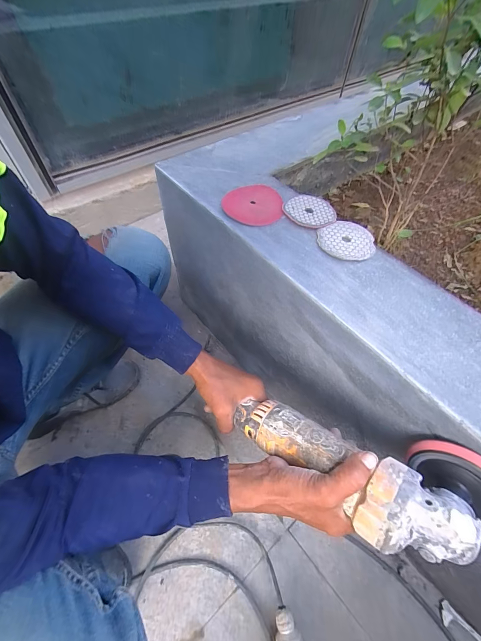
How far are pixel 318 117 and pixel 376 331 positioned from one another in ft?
1.798

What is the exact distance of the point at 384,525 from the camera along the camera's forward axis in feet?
0.837

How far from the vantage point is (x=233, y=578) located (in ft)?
1.647

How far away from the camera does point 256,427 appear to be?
36.0 cm

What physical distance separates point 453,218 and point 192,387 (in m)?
0.699

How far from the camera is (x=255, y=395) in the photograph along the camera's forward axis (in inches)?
15.76

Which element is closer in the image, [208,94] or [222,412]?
[222,412]

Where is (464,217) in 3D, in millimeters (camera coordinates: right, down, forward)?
(485, -224, 611)

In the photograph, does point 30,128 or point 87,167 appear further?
point 87,167

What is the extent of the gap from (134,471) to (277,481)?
16.1 cm

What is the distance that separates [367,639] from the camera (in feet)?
1.542

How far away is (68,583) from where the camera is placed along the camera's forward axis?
0.258m

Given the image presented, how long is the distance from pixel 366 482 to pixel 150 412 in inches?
20.19

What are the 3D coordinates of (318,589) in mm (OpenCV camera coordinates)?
(141, 483, 507)

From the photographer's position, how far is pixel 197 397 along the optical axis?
679 mm

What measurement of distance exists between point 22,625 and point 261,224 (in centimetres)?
47.7

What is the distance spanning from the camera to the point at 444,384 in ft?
0.972

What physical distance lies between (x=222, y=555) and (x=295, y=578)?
137mm

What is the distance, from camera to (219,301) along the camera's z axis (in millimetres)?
597

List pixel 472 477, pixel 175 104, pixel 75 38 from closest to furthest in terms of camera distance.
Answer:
pixel 472 477 → pixel 75 38 → pixel 175 104

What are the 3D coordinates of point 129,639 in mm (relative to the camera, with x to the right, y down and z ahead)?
(-88, 251, 222)

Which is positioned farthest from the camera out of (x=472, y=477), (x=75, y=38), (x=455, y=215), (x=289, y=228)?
(x=75, y=38)

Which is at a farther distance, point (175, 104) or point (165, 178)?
point (175, 104)
